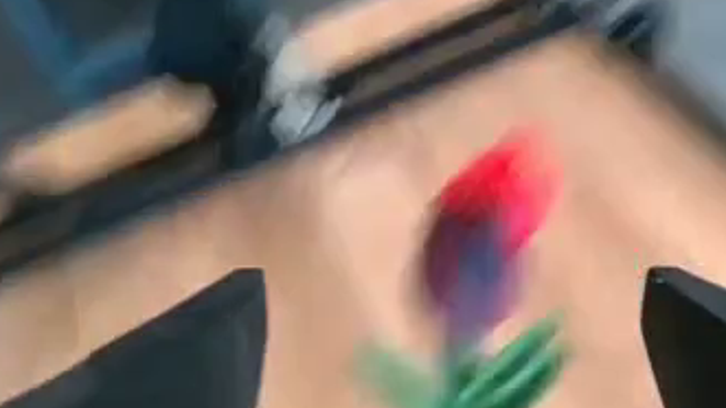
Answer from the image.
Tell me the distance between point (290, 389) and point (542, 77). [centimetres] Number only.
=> 39.9
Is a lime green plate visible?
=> no
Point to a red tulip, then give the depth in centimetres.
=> (496, 191), 22.8cm
